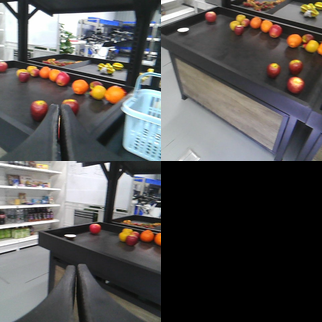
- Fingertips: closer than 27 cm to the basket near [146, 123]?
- No
